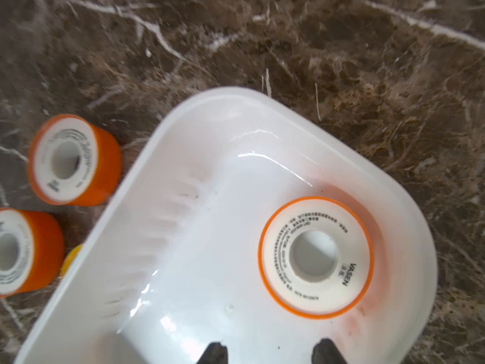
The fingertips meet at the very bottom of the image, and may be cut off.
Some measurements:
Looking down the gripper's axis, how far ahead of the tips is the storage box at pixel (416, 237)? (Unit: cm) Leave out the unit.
3.5
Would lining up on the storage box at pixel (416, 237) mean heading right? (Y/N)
Y
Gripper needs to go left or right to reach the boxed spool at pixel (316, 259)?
right
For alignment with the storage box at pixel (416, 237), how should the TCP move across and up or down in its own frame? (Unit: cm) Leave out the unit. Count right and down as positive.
[6.6, -2.7]
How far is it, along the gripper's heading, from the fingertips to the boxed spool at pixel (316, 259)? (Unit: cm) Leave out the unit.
7.3
